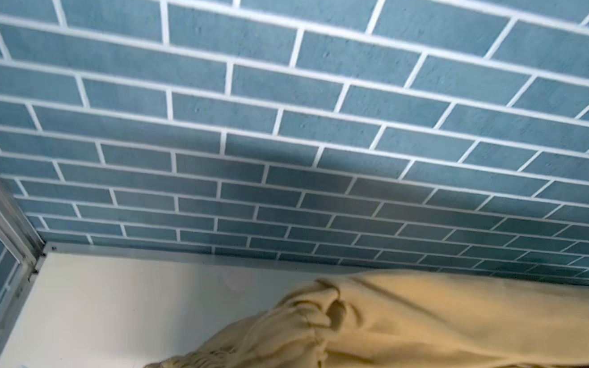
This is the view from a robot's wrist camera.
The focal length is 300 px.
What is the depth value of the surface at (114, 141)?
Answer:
14.0 in
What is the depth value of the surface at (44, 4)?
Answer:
9.8 in
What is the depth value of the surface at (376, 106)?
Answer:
13.9 in
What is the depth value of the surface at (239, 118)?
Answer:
13.7 in
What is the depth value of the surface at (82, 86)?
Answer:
11.9 in
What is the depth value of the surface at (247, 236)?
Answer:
20.0 in
